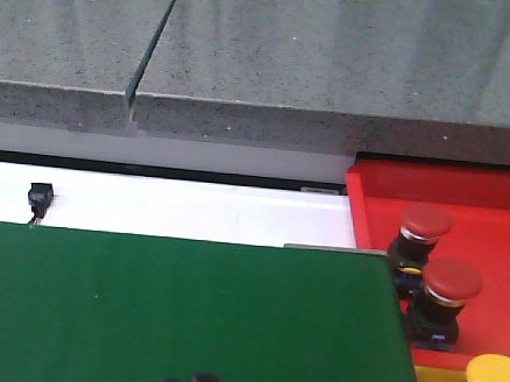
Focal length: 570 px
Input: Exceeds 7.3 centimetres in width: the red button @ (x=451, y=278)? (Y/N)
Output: N.
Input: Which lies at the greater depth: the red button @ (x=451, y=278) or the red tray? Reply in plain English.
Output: As for the red button @ (x=451, y=278) and the red tray, the farther away is the red tray.
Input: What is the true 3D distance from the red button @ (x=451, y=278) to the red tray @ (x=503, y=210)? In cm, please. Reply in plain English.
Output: The direct distance between the red button @ (x=451, y=278) and the red tray @ (x=503, y=210) works out to 23.5 centimetres.
